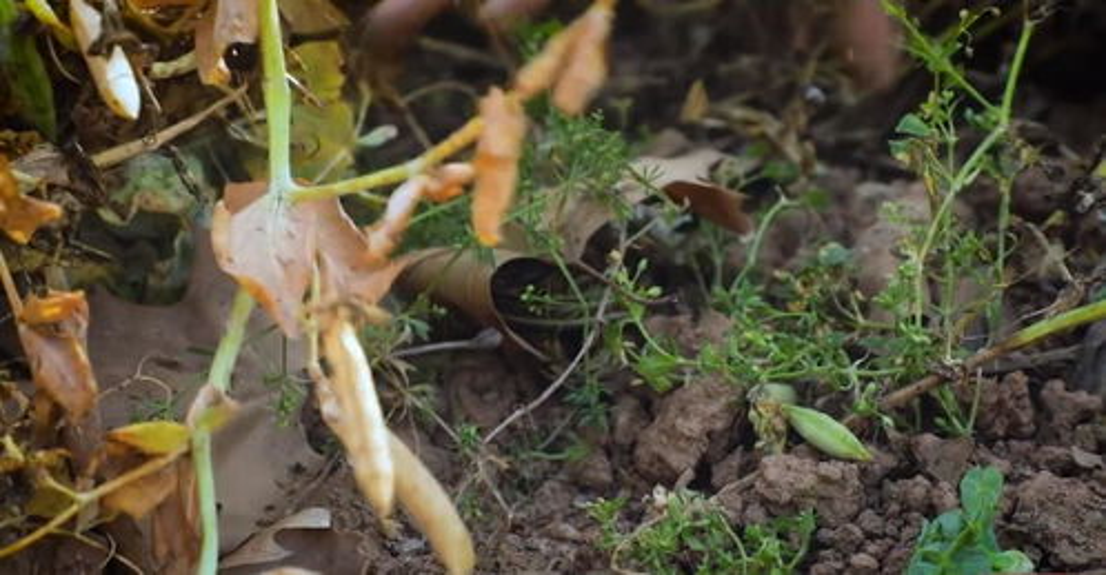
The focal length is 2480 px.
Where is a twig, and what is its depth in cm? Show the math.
Position in the image: (161, 136)
Edge pixels: (94, 165), (245, 92)
Size in pixels = √((245 - 94)² + (165 - 92)²) = 168 px
Physical size ≈ 6.2 cm
Depth = focal length · physical size / size in pixels = 2480 · 6.2 / 168 = 91.5 cm
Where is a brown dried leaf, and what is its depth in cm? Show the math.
Position in the image: (496, 163)
Edge pixels: (487, 245), (505, 94)
Size in pixels = √((505 - 487)² + (245 - 94)²) = 152 px
Physical size ≈ 4.8 cm
Depth = focal length · physical size / size in pixels = 2480 · 4.8 / 152 = 78.3 cm
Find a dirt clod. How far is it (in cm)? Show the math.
Position in the image: (685, 429)
Edge pixels: (642, 476), (729, 385)
Size in pixels = √((729 - 642)² + (476 - 385)²) = 126 px
Physical size ≈ 4.7 cm
Depth = focal length · physical size / size in pixels = 2480 · 4.7 / 126 = 92.5 cm
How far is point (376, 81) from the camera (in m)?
1.061
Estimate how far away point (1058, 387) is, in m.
0.932
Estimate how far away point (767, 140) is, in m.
1.104
